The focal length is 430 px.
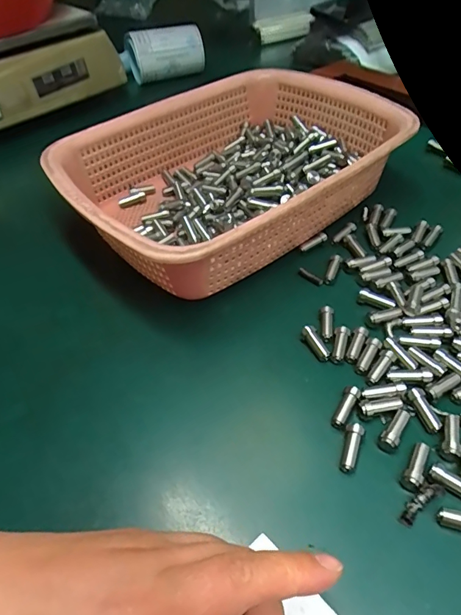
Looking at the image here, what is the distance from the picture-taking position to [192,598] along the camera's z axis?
0.148 meters

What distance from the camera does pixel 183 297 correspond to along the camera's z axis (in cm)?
33.2

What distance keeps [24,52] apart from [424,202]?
0.506m

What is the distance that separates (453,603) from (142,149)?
1.396 ft

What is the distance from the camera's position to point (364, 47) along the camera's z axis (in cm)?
64.1

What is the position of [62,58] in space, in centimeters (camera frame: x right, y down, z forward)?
(-22.2, -32.9, 56.8)

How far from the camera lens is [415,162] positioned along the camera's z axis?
0.474 m

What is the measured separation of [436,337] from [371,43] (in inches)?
21.45

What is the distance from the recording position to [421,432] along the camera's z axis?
0.257 m

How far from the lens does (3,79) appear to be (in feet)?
1.649

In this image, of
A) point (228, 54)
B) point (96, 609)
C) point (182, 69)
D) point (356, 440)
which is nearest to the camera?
point (96, 609)

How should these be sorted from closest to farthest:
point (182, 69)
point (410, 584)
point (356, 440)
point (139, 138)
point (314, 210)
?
1. point (410, 584)
2. point (356, 440)
3. point (314, 210)
4. point (139, 138)
5. point (182, 69)

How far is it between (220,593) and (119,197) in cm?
36.9

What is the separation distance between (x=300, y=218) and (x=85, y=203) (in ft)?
0.537

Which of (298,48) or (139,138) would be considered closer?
(139,138)

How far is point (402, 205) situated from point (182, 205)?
0.234 meters

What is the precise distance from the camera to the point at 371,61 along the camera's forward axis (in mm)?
643

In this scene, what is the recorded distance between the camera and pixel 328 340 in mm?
305

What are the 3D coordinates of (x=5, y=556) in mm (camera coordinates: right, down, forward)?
(-87, 96, 166)

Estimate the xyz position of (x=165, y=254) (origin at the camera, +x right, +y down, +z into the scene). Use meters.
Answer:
(-0.041, -0.033, 0.268)

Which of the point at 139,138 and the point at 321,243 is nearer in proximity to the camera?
the point at 321,243

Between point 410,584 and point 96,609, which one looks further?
point 410,584

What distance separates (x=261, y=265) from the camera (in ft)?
1.149
